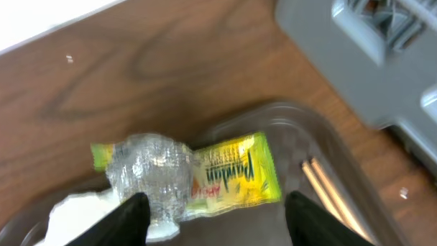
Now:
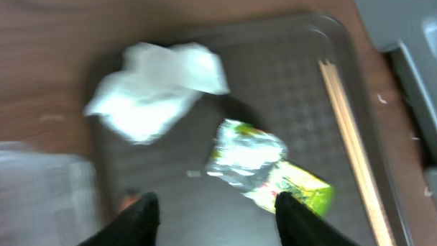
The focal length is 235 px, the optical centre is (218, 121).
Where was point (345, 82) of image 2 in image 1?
[341, 180]
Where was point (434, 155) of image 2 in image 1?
out of view
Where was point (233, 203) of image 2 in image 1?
out of view
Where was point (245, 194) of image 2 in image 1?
out of view
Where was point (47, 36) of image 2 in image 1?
out of view
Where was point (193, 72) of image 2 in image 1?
hidden
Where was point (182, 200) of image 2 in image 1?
out of view
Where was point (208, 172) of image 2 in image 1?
out of view
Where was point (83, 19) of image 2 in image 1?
[3, 167]
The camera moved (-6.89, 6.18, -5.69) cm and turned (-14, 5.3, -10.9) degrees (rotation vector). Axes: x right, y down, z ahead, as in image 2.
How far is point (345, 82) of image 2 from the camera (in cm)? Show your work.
In image 1: (341, 180)
Lens distortion: small
Corrected for the turn = (341, 180) rotated by (14, -5.3, 10.9) degrees = (303, 139)
Shift in y = 139 - 82 = 57 px
Pixels from centre = 139 - 121 = 18 px
Depth = (focal length * move down - pixels from centre * move ahead) / shift = (235 * 6.18 - 18 * (-5.69)) / 57 = (1452.3 - (-102.42)) / 57 = 1554.72 / 57 = 27.3 cm
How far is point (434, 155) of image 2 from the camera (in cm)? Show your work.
In image 1: out of view, so can't triangulate
Estimated depth: about 26.4 cm
